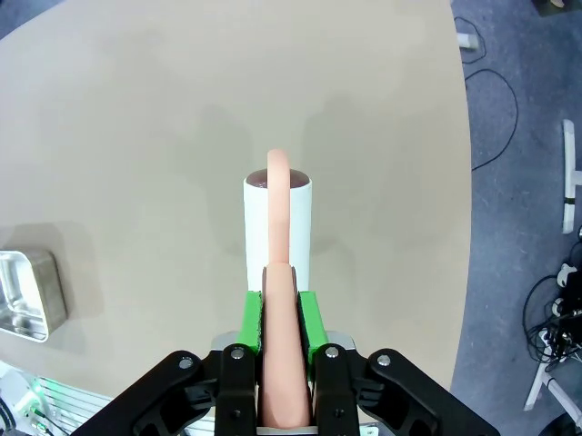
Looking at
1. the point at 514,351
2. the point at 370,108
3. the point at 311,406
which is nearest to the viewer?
the point at 311,406

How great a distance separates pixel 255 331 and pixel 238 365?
0.02 meters

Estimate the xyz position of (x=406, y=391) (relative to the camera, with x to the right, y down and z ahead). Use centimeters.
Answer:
(3.4, 5.0, 8.6)

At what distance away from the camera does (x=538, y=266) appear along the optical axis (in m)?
1.12

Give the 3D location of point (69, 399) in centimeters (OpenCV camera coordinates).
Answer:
(-55.4, 43.7, 60.5)

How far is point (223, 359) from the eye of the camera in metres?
0.10

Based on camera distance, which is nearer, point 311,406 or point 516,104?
point 311,406

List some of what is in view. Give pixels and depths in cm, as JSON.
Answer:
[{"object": "roller", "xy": [279, 219], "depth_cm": 16.5}]

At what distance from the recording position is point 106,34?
12.30 inches

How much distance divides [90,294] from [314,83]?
0.37m

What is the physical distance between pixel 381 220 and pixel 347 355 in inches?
9.07

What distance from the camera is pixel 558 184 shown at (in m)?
1.05

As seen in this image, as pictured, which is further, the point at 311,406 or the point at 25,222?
the point at 25,222

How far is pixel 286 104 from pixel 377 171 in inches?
4.35

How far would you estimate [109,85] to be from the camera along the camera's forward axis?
32.3 cm

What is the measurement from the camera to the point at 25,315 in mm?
392

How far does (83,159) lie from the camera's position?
34.2 cm

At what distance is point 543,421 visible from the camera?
1249 mm
